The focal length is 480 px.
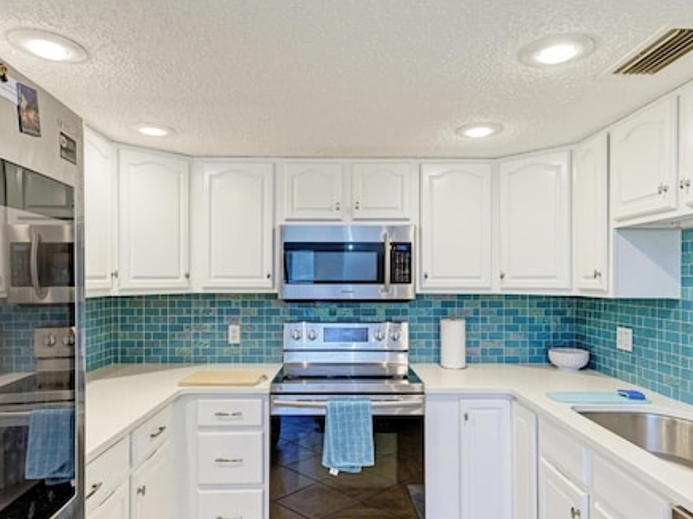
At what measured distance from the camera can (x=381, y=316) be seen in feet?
9.71

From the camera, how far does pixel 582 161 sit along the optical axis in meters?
2.45

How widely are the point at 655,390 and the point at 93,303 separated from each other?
2905 mm

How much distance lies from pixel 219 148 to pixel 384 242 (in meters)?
1.01

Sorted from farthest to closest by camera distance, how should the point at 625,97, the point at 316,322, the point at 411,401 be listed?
1. the point at 316,322
2. the point at 411,401
3. the point at 625,97

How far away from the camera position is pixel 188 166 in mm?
2690

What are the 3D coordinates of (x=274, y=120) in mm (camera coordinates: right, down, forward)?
(-307, -592, 2085)

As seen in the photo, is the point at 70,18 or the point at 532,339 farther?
the point at 532,339

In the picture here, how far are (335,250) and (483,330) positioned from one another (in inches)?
42.3

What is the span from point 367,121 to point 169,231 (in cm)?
123

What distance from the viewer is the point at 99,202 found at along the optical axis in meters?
2.28

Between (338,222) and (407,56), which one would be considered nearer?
(407,56)

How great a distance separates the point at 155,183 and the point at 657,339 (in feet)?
8.49

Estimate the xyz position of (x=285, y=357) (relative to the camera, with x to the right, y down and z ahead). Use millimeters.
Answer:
(-367, 595, 2908)

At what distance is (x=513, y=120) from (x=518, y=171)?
617 mm

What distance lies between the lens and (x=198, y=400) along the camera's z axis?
237 cm

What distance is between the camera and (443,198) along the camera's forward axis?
9.02ft

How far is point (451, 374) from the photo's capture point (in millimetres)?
2655

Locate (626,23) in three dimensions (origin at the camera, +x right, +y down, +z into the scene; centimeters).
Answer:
(74, -62, 132)

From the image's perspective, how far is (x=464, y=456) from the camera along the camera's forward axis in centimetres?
238

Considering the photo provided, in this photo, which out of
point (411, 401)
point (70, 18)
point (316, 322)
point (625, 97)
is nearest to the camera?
point (70, 18)

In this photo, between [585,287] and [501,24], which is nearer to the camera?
[501,24]

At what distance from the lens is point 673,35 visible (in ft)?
4.58
